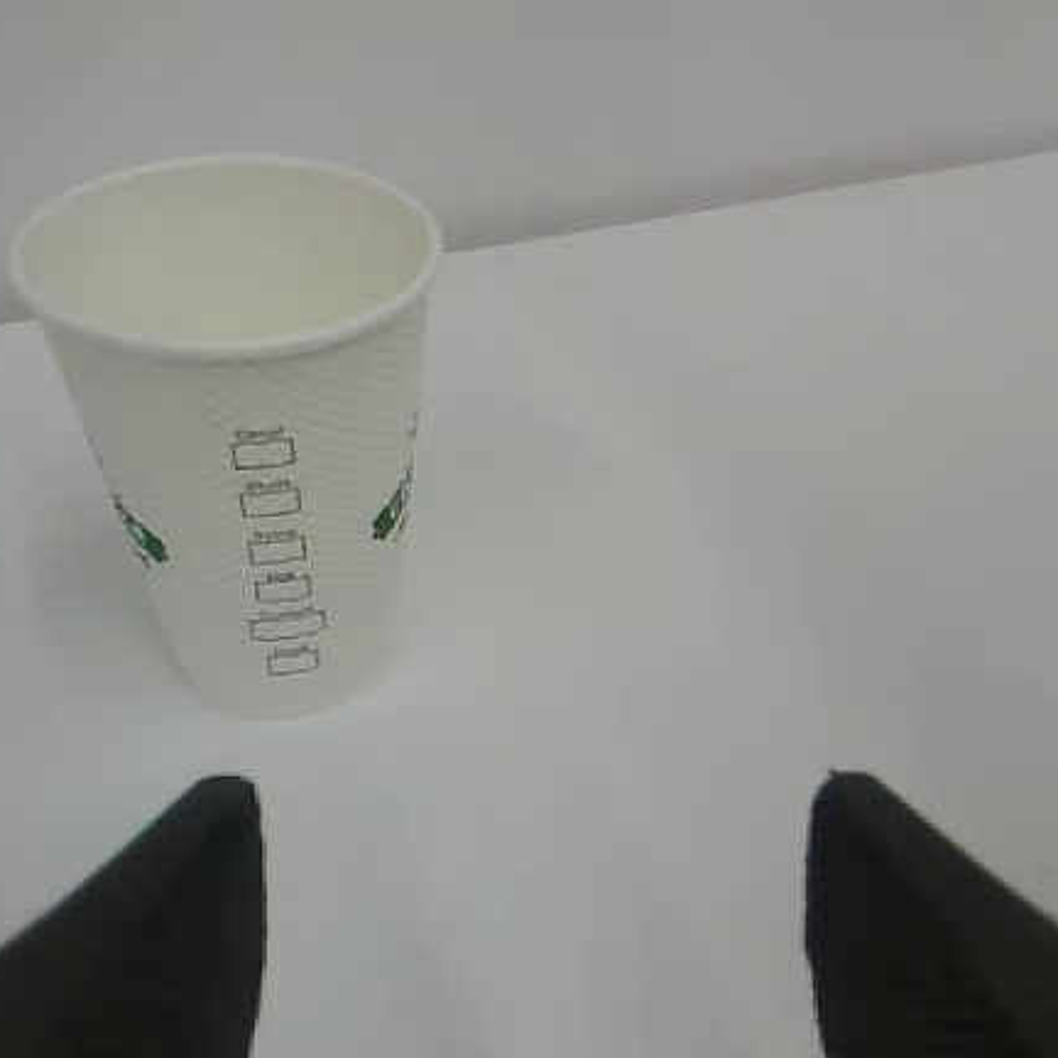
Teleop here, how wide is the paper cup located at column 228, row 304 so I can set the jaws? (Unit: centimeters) 7.3 centimeters
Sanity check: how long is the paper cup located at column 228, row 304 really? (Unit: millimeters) 125 millimeters
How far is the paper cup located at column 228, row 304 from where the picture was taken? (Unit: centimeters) 30.2 centimeters
